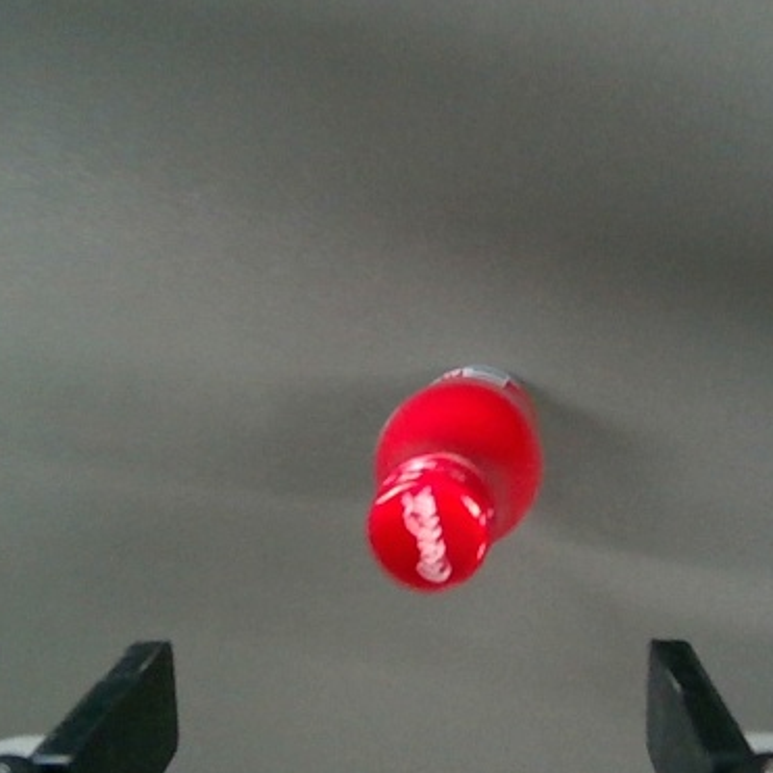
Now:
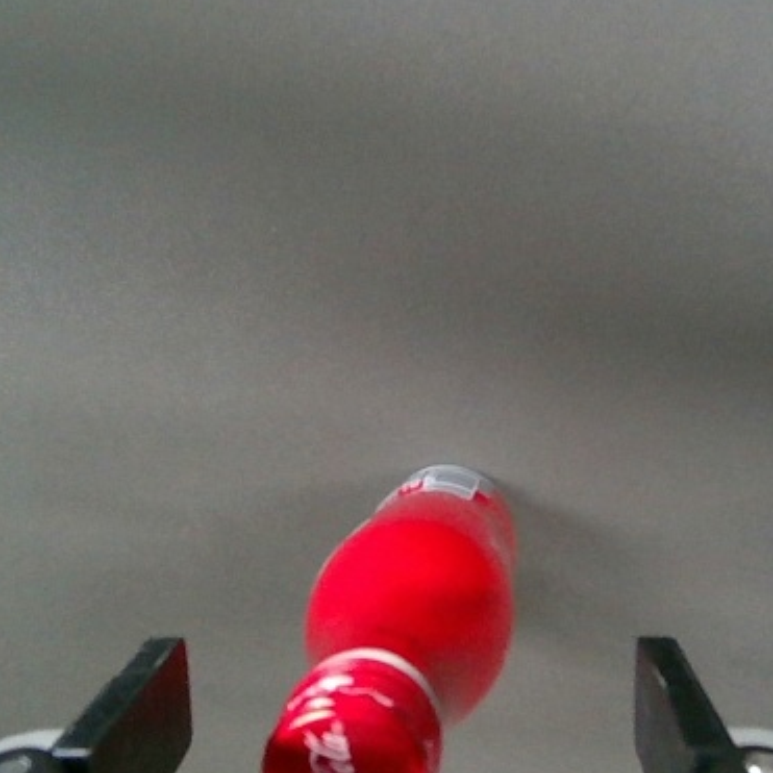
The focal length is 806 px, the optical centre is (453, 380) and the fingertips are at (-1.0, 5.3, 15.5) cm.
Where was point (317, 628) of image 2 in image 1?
[394, 447]
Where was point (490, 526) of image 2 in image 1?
[521, 405]
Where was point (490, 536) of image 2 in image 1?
[523, 408]
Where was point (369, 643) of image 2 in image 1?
[440, 452]
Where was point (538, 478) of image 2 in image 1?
[562, 380]
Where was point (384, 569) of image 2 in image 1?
[442, 412]
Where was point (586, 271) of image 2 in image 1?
[611, 200]
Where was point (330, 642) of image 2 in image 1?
[408, 452]
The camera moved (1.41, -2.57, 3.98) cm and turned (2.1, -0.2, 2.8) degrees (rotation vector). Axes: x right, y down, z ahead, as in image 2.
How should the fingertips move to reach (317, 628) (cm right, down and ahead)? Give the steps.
In image 1: (394, 447)
Lens distortion: small
Without the rotation = (394, 447) rotated by (-2.1, 0.2, -2.8) degrees = (401, 480)
Parallax in y = 480 − 628 = -148 px
Pixels from centre = 480 − 380 = 100 px
Depth = (focal length × move down − pixels from centre × move ahead) ÷ parallax = (806 × (-2.57) − 100 × 3.98) ÷ (-148) = (-2071.42 − 398) ÷ (-148) = -2469.42 ÷ (-148) = 16.7 cm
Right of the camera = (x − centre x) × depth ÷ focal length = (317 − 453) × 16.7 ÷ 806 = -2.8 cm
Down from the camera = (y − centre y) × depth ÷ focal length = (628 − 380) × 16.7 ÷ 806 = 5.1 cm
From the fingertips = (right, down, depth) − fingertips = (-2.8, 5.1, 16.7) − (-1.0, 5.3, 15.5) = (-1.8, -0.2, 1.2) cm
Between the fingers? maybe
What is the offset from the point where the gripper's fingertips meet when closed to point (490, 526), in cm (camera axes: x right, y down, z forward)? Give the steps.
In image 1: (521, 405)
Lens distortion: small
Without the rotation = (521, 405) rotated by (-2.1, 0.2, -2.8) degrees = (526, 431)
Parallax in y = 431 − 526 = -95 px
Pixels from centre = 431 − 380 = 51 px
Depth = (focal length × move down − pixels from centre × move ahead) ÷ parallax = (806 × (-2.57) − 51 × 3.98) ÷ (-95) = (-2071.42 − 202.98) ÷ (-95) = -2274.4 ÷ (-95) = 23.9 cm
Right of the camera = (x − centre x) × depth ÷ focal length = (490 − 453) × 23.9 ÷ 806 = 1.1 cm
Down from the camera = (y − centre y) × depth ÷ focal length = (526 − 380) × 23.9 ÷ 806 = 4.3 cm
From the fingertips = (right, down, depth) − fingertips = (1.1, 4.3, 23.9) − (-1.0, 5.3, 15.5) = (2.1, -1.0, 8.4) cm
Between the fingers? no
